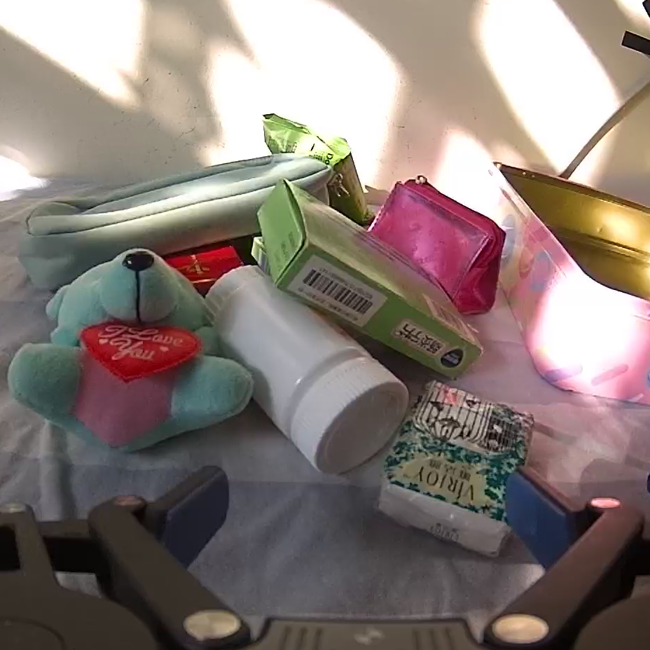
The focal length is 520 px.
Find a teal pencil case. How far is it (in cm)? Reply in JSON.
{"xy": [167, 211], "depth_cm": 29.2}
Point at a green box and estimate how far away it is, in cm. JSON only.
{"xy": [364, 281], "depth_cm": 24.1}
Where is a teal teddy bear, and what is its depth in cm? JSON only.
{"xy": [132, 350], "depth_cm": 18.8}
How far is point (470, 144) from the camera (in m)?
0.513
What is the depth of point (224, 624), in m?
0.060
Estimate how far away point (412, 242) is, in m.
0.362
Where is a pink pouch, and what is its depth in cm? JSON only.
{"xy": [441, 245], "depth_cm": 34.5}
